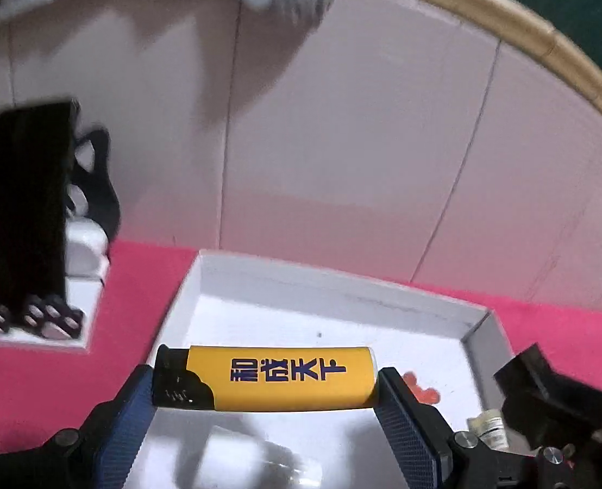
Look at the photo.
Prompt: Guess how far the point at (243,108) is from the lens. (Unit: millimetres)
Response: 227

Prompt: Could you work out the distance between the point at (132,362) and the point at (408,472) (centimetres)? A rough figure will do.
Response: 18

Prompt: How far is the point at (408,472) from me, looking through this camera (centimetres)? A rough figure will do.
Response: 7

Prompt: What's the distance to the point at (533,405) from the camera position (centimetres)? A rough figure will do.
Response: 10

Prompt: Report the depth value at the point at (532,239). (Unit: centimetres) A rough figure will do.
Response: 30

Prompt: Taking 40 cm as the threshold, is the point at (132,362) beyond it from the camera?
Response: No.

